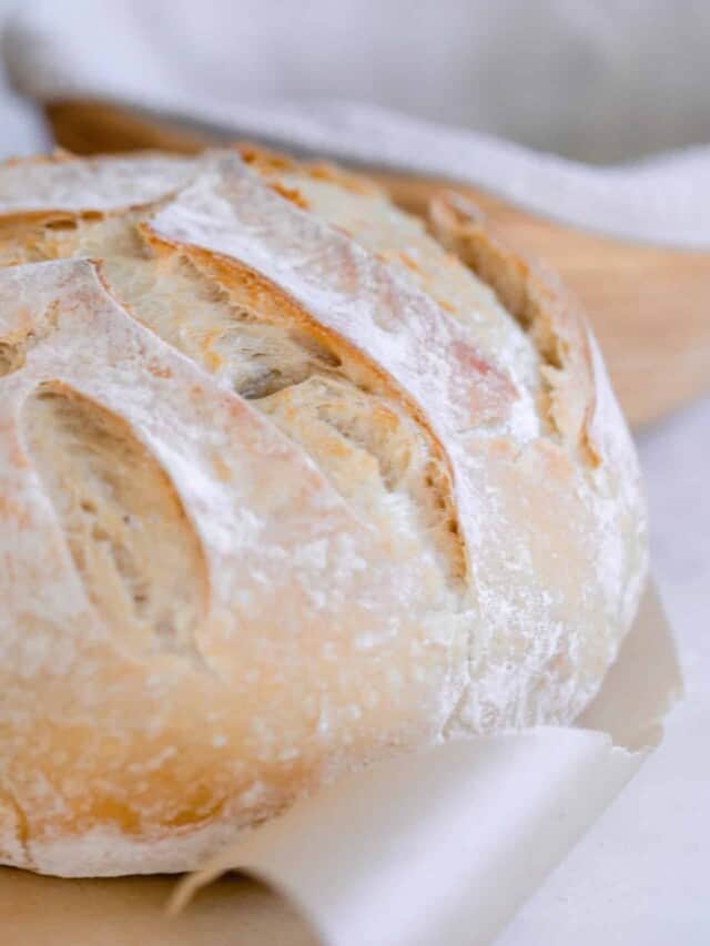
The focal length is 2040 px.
- Could you tell me how far apart the curved score mark @ (120,522) and the spot at (344,638) really are? Roughly is fine.
- 5cm
- How far is it from the spot at (130,719) over to the spot at (49,325)? Roughly is fine.
- 9cm
- Camera-to-spot at (49,325) range? Roughly is fine.
- 43cm
- Range to the spot at (130,719)? Roughly is fine.
- 40cm
